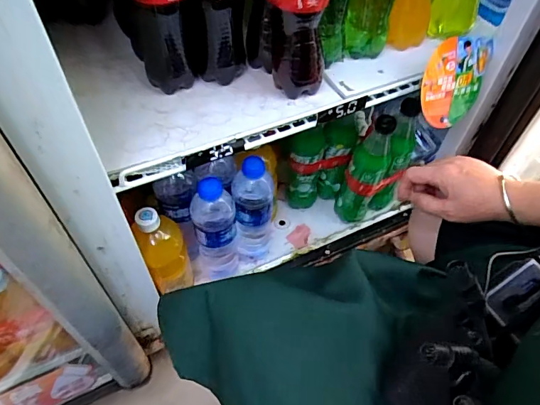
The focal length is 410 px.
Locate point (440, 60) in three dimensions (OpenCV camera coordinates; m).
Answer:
(0.209, -0.173, 0.507)

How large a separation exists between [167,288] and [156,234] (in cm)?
9.6

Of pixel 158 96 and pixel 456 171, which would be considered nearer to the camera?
pixel 456 171

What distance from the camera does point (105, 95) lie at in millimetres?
511

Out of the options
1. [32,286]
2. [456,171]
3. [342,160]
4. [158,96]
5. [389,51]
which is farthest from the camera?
[342,160]

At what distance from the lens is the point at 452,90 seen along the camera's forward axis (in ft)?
1.718

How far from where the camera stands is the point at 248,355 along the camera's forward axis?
15.39 inches

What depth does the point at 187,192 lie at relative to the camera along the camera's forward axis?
607 millimetres

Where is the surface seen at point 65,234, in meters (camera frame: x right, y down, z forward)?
(-0.181, 0.029, 0.367)

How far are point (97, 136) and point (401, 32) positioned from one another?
0.416 m

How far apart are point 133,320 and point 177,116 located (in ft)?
0.999

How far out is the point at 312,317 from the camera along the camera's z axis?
400 mm

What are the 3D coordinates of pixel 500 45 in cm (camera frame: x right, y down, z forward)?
(30.0, -20.5, 54.0)

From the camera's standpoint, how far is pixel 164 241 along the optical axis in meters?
0.576

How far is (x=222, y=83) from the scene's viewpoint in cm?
53.3

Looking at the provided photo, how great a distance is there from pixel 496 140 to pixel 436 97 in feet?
0.479

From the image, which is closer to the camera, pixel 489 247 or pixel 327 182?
pixel 489 247

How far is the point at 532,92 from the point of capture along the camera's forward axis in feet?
1.727

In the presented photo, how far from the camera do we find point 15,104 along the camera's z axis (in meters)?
0.288

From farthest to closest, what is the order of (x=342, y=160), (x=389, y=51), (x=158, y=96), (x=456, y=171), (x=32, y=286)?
(x=342, y=160) > (x=389, y=51) > (x=158, y=96) > (x=456, y=171) > (x=32, y=286)

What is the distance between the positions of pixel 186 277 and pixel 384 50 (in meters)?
0.439

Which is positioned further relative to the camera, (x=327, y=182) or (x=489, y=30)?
(x=327, y=182)

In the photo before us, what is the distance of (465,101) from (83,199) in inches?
18.81
